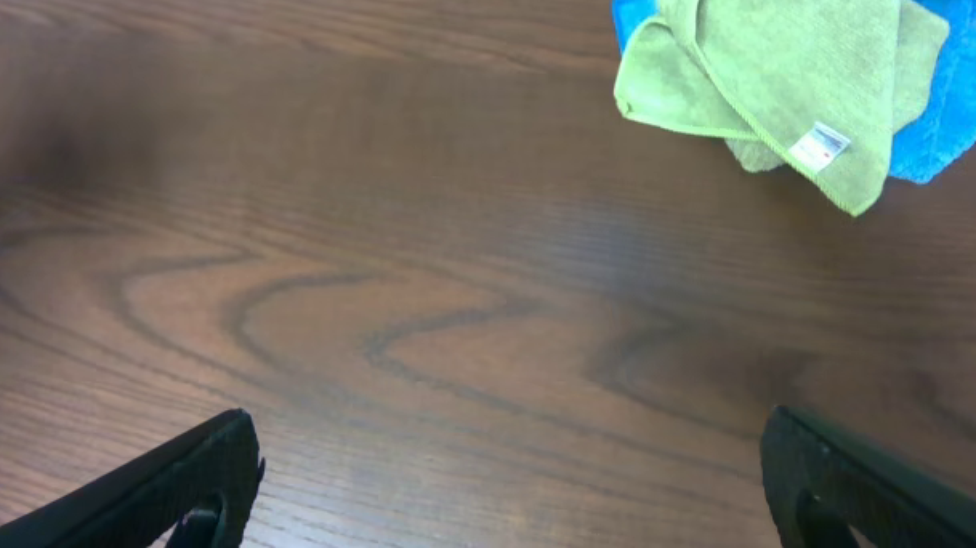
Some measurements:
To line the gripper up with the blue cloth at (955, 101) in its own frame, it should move 279 millimeters right and 27 millimeters up.
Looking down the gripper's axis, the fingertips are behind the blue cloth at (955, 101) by 259 millimeters.
